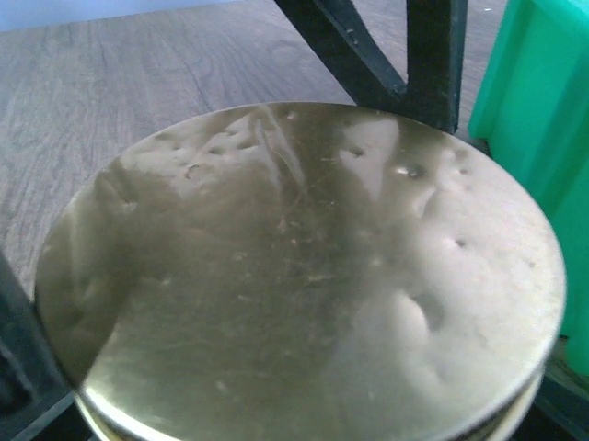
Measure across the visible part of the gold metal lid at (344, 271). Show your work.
Physical span ~ 7.5 cm
Edge pixels: (38, 271), (563, 271)
Span in pixels = 563 - 38 = 525 px
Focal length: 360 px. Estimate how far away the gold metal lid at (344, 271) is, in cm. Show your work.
Depth = focal length * physical span / span in pixels = 360 * 7.5 / 525 = 5.1 cm
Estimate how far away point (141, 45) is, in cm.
35.9
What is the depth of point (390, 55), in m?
0.309
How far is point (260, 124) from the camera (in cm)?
8.2
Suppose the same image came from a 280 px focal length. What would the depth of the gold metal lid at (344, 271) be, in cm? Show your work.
Depth = focal length * physical span / span in pixels = 280 * 7.5 / 525 = 4.0 cm
